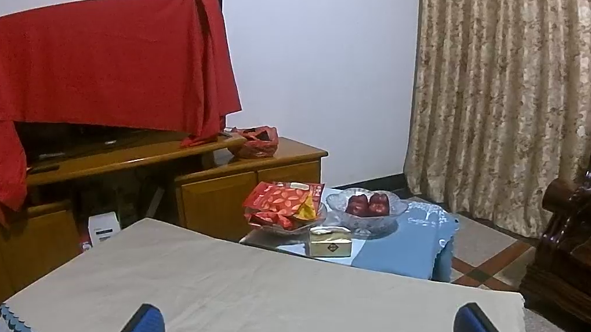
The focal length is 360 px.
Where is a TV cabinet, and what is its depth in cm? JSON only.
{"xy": [105, 202], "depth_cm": 147.6}
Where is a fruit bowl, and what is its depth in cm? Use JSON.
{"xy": [369, 211], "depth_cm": 113.8}
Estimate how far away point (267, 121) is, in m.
2.144
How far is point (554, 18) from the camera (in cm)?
167.6
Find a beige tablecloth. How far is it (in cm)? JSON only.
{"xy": [296, 329], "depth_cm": 72.9}
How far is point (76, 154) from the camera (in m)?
1.307
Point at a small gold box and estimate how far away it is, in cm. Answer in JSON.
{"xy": [331, 243], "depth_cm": 99.9}
